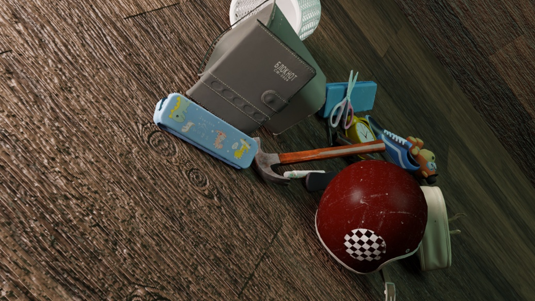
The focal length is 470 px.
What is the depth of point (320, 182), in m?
1.112
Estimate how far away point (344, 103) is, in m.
1.299
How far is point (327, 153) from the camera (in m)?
1.009
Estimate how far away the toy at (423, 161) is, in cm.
163.8
